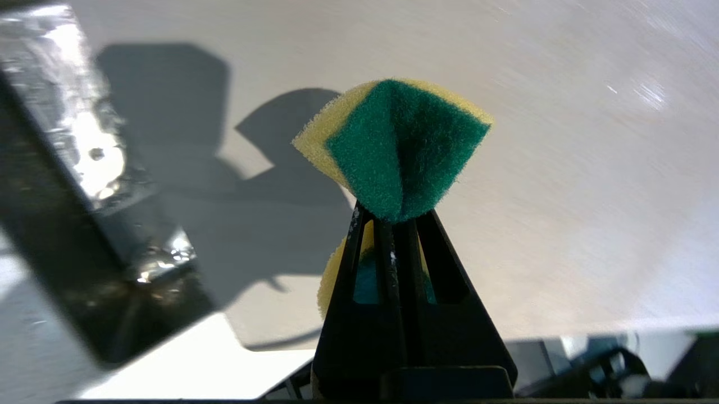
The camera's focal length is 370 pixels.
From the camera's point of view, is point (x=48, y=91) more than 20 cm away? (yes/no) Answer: yes
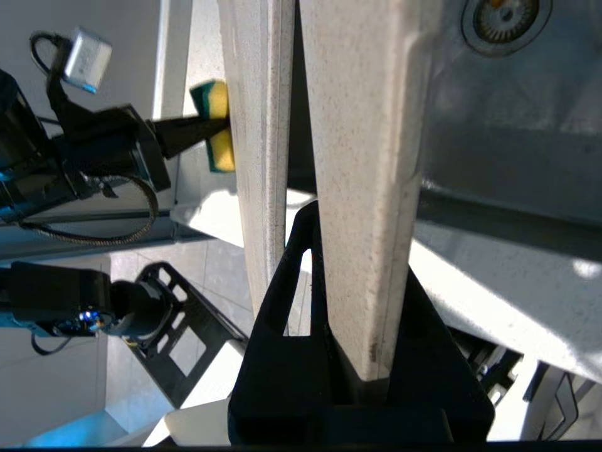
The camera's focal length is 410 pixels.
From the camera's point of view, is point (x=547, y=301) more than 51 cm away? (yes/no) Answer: no
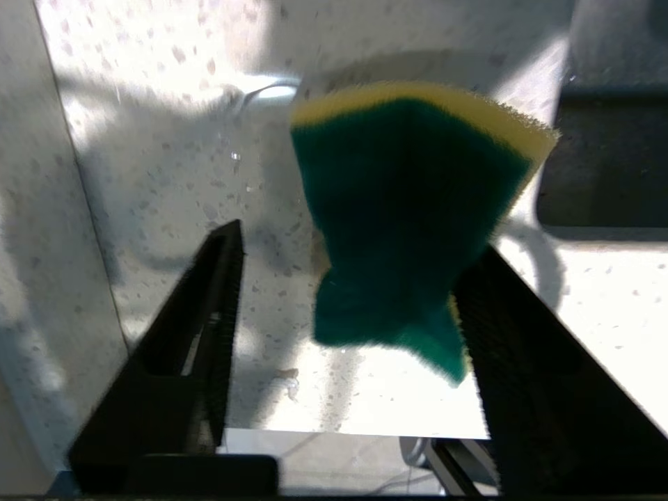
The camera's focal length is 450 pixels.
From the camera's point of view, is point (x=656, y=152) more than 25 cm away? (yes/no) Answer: no
